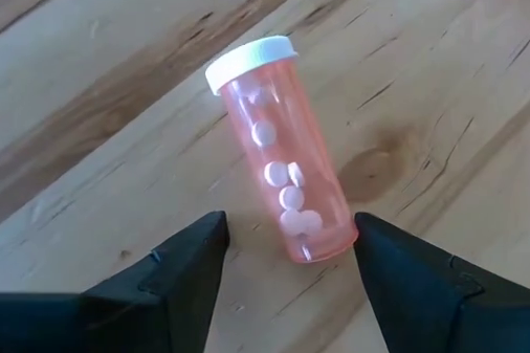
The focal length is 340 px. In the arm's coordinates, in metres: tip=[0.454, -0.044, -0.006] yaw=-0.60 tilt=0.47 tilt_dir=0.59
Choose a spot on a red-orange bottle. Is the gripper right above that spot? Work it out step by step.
Red-orange bottle: at (283, 172)
Spot straight below the gripper: (295, 228)
Offset right in the image ≈ -0.008 m
Offset up in the image ≈ 0.017 m
Image right, in the arm's axes = (cos(yaw), sin(yaw)) = (cos(-0.60), sin(-0.60)) = (0.825, -0.565)
Image up, in the arm's axes = (-sin(yaw), cos(yaw)) = (0.565, 0.825)
Move = offset right * image right + offset up * image up = -0.008 * (0.825, -0.565) + 0.017 * (0.565, 0.825) = (0.003, 0.019) m
Target = tip + move = (0.454, -0.044) + (0.003, 0.019) = (0.457, -0.025) m
Length of the move = sqrt(0.003^2 + 0.019^2) = 0.019 m
Lined up (within 0.02 m)? 0.019 < 0.02, so yes
